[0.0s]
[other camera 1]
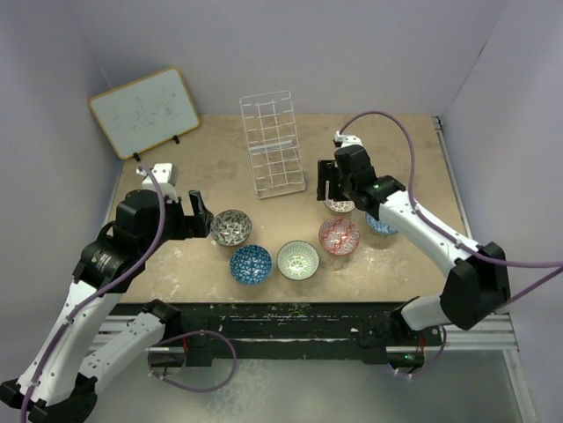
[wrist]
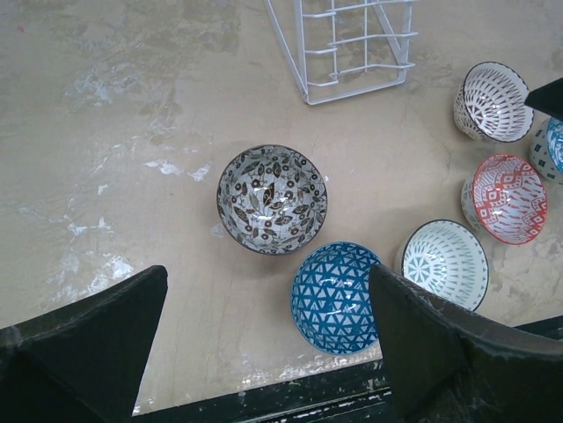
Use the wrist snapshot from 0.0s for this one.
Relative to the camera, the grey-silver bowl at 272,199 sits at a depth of sixteen inches.
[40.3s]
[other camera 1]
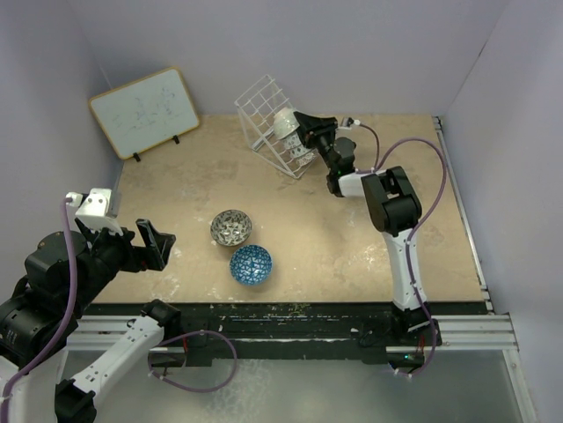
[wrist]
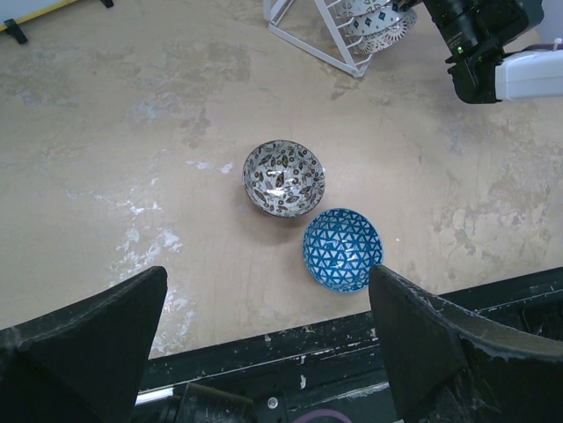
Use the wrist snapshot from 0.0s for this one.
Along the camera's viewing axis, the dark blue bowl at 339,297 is sixteen inches out.
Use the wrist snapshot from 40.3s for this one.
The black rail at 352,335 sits nineteen inches from the camera.
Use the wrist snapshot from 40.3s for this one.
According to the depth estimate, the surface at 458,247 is twenty-three inches from the camera.
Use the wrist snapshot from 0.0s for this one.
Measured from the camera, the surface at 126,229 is fifteen inches away.
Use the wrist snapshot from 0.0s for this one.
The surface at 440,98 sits twenty inches from the camera.
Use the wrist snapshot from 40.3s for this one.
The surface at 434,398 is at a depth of three inches.
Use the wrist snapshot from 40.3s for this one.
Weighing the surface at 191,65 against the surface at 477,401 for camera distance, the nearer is the surface at 477,401.
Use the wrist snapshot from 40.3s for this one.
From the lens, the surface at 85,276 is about seventeen inches away.
